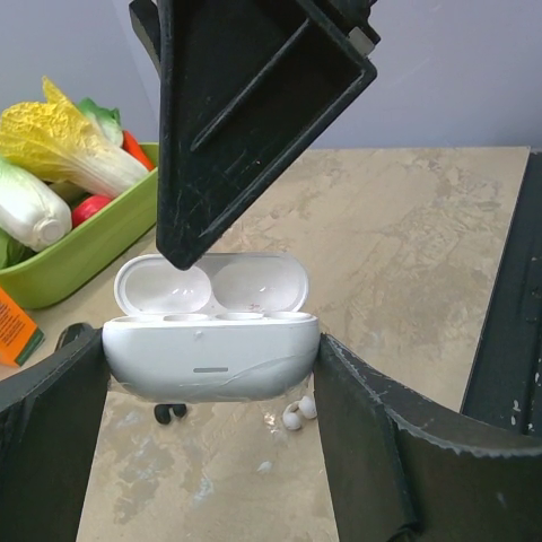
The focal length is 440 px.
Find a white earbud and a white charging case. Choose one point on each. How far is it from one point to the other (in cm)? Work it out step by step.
White earbud: pixel (291, 407), depth ≈ 33.7 cm
White charging case: pixel (213, 332), depth ≈ 12.7 cm
Offset in the image plane ≈ 9.8 cm
Depth offset = 33.7 - 12.7 = 21.0 cm
Straight-line distance = sqrt(offset in the image plane^2 + depth offset^2) = sqrt(9.8^2 + 21.0^2) = 23.2 cm
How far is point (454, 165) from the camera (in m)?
0.57
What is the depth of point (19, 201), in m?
0.50
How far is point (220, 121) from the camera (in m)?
0.13
